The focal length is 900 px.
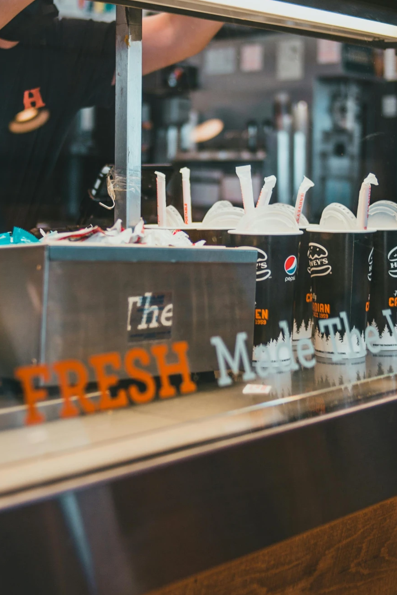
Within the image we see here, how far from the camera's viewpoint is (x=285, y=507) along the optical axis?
0.98 meters

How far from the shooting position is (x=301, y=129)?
538 centimetres

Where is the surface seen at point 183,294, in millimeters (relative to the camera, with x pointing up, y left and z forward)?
(4, 17, 1027)

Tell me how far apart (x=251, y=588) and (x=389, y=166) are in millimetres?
947

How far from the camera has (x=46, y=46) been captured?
2387 millimetres

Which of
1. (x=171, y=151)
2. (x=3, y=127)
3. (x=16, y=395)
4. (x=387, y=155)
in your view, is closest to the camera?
(x=16, y=395)

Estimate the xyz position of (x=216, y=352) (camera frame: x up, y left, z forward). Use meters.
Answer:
(-0.06, -0.02, 1.07)

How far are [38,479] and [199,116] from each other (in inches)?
187

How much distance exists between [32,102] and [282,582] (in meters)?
1.70

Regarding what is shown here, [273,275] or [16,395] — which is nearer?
[16,395]

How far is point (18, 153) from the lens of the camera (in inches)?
102

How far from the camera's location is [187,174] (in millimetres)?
1410

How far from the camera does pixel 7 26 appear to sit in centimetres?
215

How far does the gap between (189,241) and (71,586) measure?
1.51ft

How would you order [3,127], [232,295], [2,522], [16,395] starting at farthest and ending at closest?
[3,127]
[232,295]
[16,395]
[2,522]

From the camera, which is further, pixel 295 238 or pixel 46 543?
pixel 295 238

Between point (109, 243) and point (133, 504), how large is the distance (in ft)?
1.02

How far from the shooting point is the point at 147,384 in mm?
1010

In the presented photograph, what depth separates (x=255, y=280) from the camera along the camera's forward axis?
3.67 ft

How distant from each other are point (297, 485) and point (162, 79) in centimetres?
393

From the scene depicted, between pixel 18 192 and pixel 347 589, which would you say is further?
pixel 18 192

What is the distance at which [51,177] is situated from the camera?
3.75 meters

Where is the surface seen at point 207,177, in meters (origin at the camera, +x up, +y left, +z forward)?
(0.69, -0.05, 5.08)
